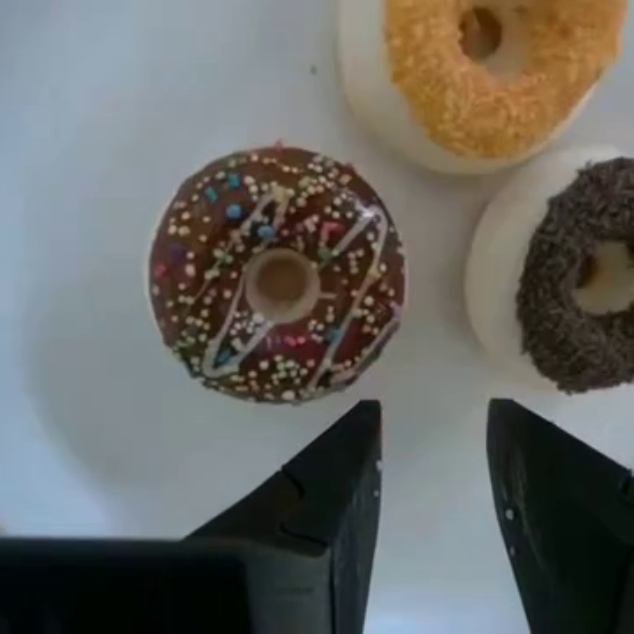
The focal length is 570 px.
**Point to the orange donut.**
x=501, y=62

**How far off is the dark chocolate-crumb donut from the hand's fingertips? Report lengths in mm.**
approx. 49 mm

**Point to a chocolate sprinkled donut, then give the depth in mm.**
x=280, y=272, 92 mm

